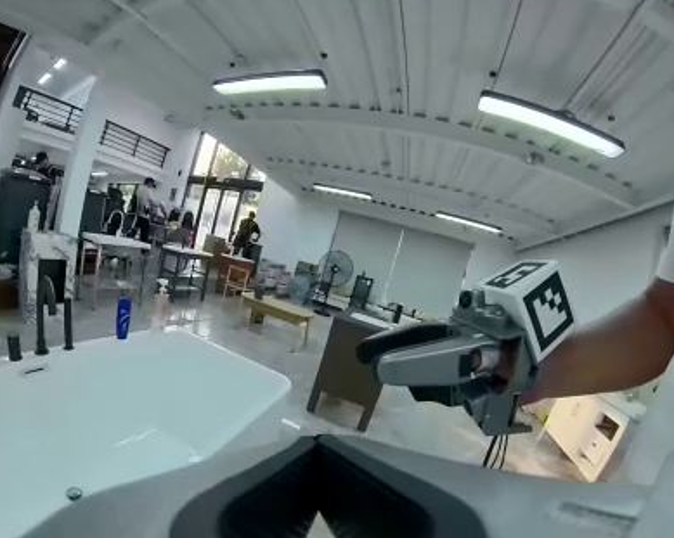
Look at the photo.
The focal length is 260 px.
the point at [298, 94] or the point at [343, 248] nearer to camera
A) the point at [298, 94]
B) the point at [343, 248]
A) the point at [298, 94]

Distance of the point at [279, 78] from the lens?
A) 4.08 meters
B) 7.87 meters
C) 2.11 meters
C) 2.11 meters

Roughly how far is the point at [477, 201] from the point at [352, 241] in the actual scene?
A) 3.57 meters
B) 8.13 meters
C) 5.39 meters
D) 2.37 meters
D) 2.37 meters

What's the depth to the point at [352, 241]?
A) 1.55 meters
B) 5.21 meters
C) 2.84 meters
B) 5.21 meters

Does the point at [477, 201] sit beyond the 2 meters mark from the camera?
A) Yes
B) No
A) Yes

